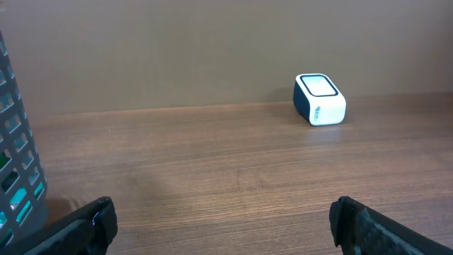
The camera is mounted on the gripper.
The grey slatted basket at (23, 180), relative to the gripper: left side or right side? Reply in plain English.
Left, I think.
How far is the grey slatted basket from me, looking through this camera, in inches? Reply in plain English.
Roughly 10.1 in from the viewpoint.
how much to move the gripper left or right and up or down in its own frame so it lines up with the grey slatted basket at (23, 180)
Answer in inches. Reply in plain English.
Shift 9.0 in to the left and 3.6 in down.
